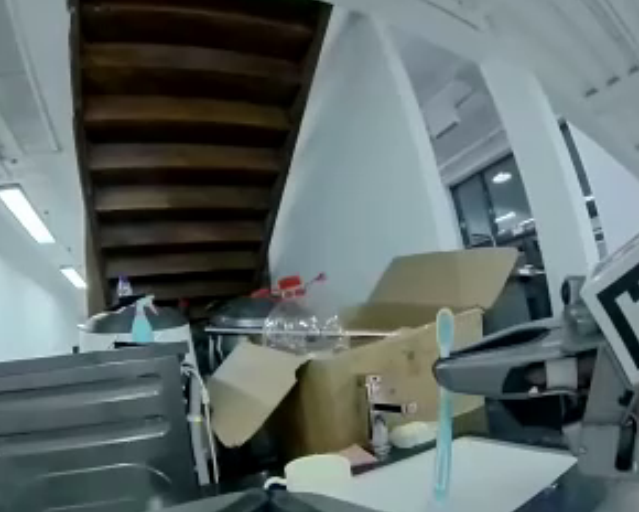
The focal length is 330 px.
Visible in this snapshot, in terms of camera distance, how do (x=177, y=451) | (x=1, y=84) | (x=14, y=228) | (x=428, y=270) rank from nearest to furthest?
(x=177, y=451), (x=428, y=270), (x=1, y=84), (x=14, y=228)

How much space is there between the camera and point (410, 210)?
4.560 feet

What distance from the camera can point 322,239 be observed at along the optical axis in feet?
6.54

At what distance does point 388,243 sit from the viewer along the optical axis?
1.51 meters

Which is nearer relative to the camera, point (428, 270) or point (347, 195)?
point (428, 270)

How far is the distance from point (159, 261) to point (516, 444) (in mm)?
2186

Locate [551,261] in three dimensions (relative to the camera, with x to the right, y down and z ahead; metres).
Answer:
(1.215, -0.018, 1.627)

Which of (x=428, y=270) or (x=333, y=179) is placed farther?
(x=333, y=179)

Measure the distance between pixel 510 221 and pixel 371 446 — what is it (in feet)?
18.85

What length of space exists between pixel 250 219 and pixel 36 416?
76.48 inches

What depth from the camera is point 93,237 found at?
5.769ft

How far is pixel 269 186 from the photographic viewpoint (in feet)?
7.31

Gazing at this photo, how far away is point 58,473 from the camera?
45.7 cm

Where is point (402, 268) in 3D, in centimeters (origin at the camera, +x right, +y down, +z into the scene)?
(33.3, 4.4, 135.7)

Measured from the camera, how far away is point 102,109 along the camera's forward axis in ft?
4.75

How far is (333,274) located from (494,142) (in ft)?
15.09

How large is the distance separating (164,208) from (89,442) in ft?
5.21

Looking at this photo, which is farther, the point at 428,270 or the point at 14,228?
the point at 14,228

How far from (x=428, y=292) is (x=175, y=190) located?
5.102 feet

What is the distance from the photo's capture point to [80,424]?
516mm

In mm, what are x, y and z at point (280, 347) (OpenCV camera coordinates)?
(-94, 228, 807)

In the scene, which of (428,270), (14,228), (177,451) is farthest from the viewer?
(14,228)

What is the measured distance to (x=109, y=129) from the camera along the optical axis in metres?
1.53
